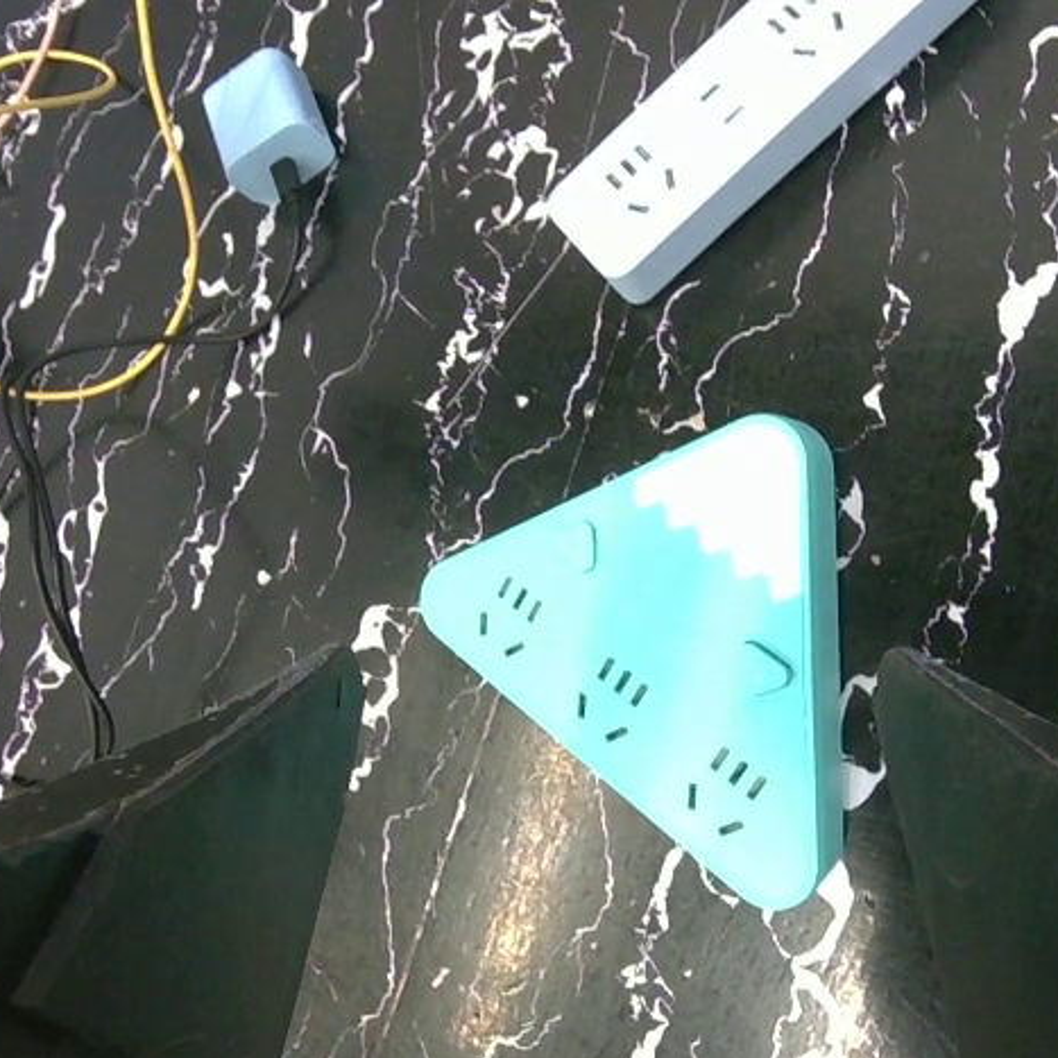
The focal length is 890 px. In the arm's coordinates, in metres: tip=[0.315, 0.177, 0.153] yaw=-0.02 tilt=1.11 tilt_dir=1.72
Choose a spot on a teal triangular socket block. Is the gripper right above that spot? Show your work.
Teal triangular socket block: pixel (655, 621)
Going straight down, the gripper lands at: (743, 696)
Error right in the picture ≈ -0.024 m
Error up in the picture ≈ 0.022 m
Picture right, in the arm's axes = (cos(yaw), sin(yaw)) = (cos(-0.02), sin(-0.02)) = (1.000, -0.020)
Picture up, in the arm's axes = (-sin(yaw), cos(yaw)) = (0.020, 1.000)
Move = error right · picture right + error up · picture up = -0.024 · (1.000, -0.020) + 0.022 · (0.020, 1.000) = (-0.024, 0.022) m
New position = tip + move = (0.315, 0.177) + (-0.024, 0.022) = (0.291, 0.199) m
Distance to move = √((-0.024)² + 0.022²) = 0.033 m
Lined up (within 0.02 m)? 0.033 ≥ 0.02, so no
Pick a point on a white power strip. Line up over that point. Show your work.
White power strip: pixel (787, 69)
Going straight down, the gripper lands at: (743, 696)
Error right in the picture ≈ 0.021 m
Error up in the picture ≈ 0.194 m
Picture right, in the arm's axes = (cos(yaw), sin(yaw)) = (cos(-0.02), sin(-0.02)) = (1.000, -0.020)
Picture up, in the arm's axes = (-sin(yaw), cos(yaw)) = (0.020, 1.000)
Move = error right · picture right + error up · picture up = 0.021 · (1.000, -0.020) + 0.194 · (0.020, 1.000) = (0.025, 0.194) m
New position = tip + move = (0.315, 0.177) + (0.025, 0.194) = (0.340, 0.371) m
Distance to move = √(0.025² + 0.194²) = 0.196 m
Already lined up (within 0.02 m)? 0.196 ≥ 0.02, so no
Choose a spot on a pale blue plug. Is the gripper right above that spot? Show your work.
Pale blue plug: pixel (263, 114)
Going straight down, the gripper lands at: (743, 696)
Error right in the picture ≈ -0.183 m
Error up in the picture ≈ 0.231 m
Picture right, in the arm's axes = (cos(yaw), sin(yaw)) = (cos(-0.02), sin(-0.02)) = (1.000, -0.020)
Picture up, in the arm's axes = (-sin(yaw), cos(yaw)) = (0.020, 1.000)
Move = error right · picture right + error up · picture up = -0.183 · (1.000, -0.020) + 0.231 · (0.020, 1.000) = (-0.178, 0.235) m
New position = tip + move = (0.315, 0.177) + (-0.178, 0.235) = (0.137, 0.412) m
Distance to move = √((-0.178)² + 0.235²) = 0.295 m
Lined up (within 0.02 m)? 0.295 ≥ 0.02, so no
